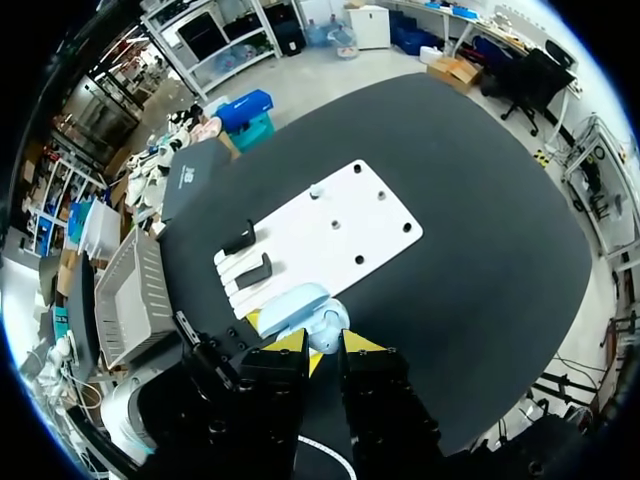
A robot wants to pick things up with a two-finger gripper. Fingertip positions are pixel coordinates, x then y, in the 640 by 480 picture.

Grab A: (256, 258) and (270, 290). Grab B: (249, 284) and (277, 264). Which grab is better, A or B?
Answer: A

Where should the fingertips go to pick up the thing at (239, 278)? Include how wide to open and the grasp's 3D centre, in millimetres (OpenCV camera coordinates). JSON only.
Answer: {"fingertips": [[254, 264], [266, 288]], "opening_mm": 42, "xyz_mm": [-93, 36, 294]}

